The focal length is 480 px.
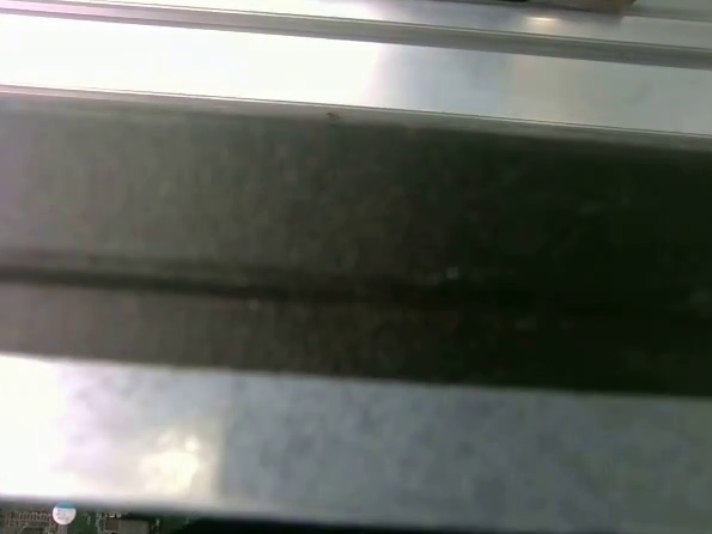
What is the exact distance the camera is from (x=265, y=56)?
0.683ft

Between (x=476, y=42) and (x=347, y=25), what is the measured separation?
0.190 ft

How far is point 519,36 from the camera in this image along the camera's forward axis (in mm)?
208

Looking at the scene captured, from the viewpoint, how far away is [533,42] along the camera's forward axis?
0.21 metres

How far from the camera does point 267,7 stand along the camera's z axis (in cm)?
20.7

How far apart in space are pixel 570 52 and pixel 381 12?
0.09 meters

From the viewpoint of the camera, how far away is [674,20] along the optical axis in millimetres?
210

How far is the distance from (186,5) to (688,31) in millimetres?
224

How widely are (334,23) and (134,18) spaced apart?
0.09 m

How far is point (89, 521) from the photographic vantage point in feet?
0.53

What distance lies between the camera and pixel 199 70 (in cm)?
20.7

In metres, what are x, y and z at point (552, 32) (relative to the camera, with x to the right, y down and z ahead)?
(0.087, -0.104, 0.208)

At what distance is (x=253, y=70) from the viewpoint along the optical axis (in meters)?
0.21

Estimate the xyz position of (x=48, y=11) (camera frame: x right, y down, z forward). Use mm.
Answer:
(-135, -112, 208)

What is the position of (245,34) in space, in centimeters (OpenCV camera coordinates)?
(-4.9, -10.3, 21.0)

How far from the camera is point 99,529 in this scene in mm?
162

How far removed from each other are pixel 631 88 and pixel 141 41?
21.8 centimetres

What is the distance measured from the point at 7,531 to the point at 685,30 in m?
0.33
